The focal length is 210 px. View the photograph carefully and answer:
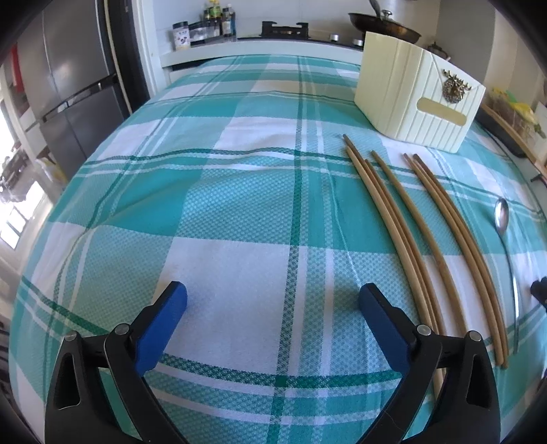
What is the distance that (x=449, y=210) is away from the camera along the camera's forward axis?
14.4cm

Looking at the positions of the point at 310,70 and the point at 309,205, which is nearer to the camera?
the point at 309,205

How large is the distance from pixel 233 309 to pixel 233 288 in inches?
0.48

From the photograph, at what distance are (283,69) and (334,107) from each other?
0.790 ft

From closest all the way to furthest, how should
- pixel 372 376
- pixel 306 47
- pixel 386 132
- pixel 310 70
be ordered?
pixel 372 376 → pixel 386 132 → pixel 310 70 → pixel 306 47

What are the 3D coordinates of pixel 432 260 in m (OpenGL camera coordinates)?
(0.118, -0.025, -0.121)

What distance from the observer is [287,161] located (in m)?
0.175

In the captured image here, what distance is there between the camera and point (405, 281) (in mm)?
113

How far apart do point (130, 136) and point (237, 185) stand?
19.4cm

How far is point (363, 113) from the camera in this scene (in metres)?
0.248

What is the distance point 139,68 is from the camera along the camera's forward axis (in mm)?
432

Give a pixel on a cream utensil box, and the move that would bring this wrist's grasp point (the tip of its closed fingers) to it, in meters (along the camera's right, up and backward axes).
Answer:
(418, 102), offset (0.166, 0.174, -0.033)

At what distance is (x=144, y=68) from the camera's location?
43.7cm

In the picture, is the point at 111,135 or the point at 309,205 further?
the point at 111,135

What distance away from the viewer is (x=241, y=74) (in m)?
0.355

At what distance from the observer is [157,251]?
0.124 m

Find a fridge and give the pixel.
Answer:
[68,79]

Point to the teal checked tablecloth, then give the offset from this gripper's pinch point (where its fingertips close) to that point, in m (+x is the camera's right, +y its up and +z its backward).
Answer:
(239, 212), offset (-0.022, 0.044, -0.012)

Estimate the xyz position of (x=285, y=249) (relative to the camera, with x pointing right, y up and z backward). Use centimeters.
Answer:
(0.8, -1.4, -12.7)

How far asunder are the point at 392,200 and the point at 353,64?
57.7 cm
